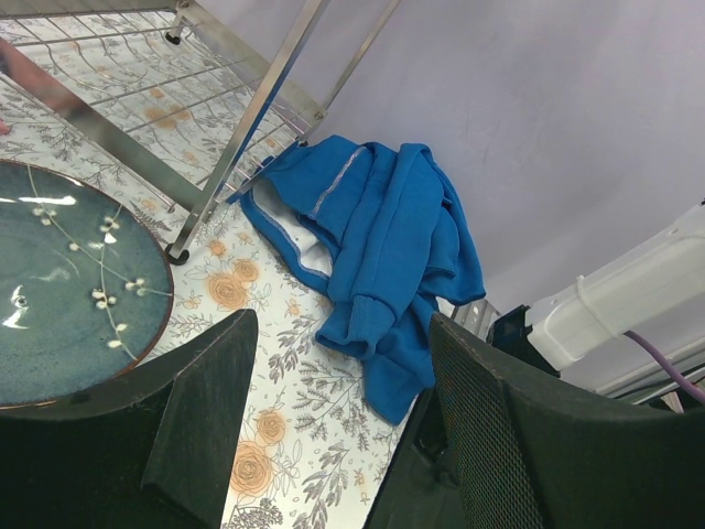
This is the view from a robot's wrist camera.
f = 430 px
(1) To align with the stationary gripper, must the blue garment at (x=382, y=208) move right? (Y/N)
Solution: N
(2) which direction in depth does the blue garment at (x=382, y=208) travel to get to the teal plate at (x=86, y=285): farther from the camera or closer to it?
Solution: closer
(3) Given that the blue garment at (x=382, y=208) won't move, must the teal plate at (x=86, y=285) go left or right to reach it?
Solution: right
